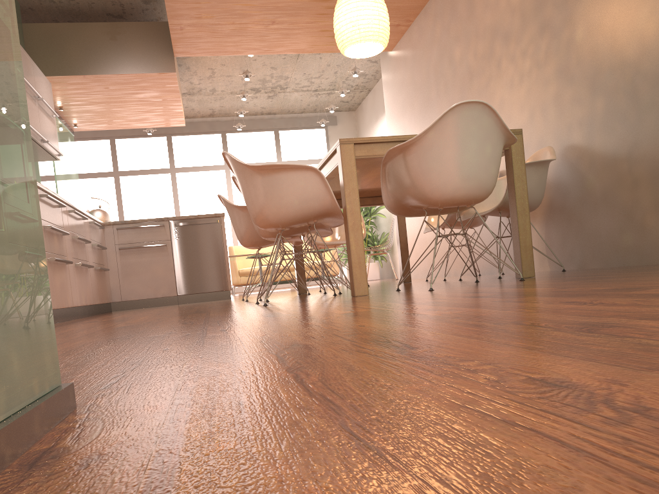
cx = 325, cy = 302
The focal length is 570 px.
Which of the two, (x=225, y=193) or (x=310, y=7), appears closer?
(x=310, y=7)

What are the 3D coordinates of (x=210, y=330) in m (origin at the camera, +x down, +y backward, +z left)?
(0.08, -1.54, 0.31)

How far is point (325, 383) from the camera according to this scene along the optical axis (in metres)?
0.58

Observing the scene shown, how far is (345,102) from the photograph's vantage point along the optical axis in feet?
35.3

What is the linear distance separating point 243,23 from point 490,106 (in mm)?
4034

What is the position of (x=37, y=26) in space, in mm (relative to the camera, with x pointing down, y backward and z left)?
(-3001, -6171, 3131)

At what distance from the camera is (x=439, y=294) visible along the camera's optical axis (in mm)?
2263

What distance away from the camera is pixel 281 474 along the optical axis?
1.04ft

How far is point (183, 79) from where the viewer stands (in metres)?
8.76

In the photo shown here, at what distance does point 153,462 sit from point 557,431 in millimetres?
252

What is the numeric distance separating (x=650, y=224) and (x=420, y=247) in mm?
3594

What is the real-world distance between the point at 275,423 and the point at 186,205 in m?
10.8

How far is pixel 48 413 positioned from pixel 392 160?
264cm

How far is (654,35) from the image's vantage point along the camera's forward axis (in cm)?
301

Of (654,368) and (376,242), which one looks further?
(376,242)

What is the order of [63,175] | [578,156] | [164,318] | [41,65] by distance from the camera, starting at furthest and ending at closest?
1. [63,175]
2. [41,65]
3. [578,156]
4. [164,318]

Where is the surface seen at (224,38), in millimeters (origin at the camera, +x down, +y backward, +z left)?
(-2837, -6119, 1087)

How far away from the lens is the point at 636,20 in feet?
10.2

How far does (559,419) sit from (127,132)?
37.1 ft

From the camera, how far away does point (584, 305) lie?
115 cm

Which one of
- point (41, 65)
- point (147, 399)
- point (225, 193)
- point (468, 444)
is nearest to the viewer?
point (468, 444)

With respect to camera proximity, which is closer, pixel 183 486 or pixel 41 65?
pixel 183 486

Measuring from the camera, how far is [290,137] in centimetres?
1114
